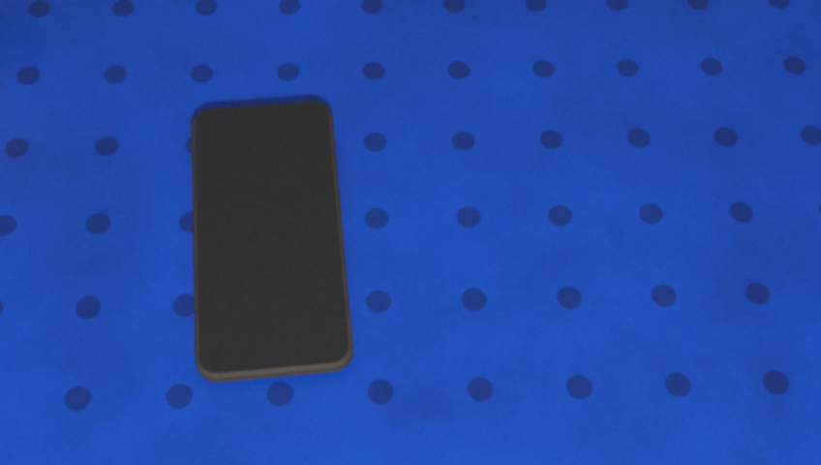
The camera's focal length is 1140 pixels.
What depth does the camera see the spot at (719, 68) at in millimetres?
It's roughly 604 millimetres from the lens.
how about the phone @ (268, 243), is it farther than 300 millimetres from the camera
Yes.
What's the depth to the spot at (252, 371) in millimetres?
The depth is 505 millimetres.
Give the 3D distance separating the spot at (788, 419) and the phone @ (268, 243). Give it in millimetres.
Around 249 millimetres.
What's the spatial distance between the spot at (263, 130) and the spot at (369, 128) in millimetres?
It comes to 53 millimetres.
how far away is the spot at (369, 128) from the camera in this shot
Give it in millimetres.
Around 580 millimetres.
